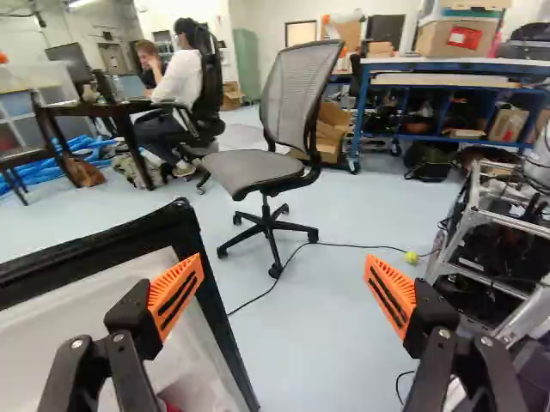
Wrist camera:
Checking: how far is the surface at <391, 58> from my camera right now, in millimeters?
Close to 1698 mm.
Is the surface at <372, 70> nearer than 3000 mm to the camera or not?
yes
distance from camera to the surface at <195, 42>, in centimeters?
153.7 cm from the camera.
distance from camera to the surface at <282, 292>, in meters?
I'd say 1.052 m.
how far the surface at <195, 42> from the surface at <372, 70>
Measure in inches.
I get 58.7 in.
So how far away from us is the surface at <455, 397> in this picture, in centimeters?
It's roughly 25.6 cm from the lens.
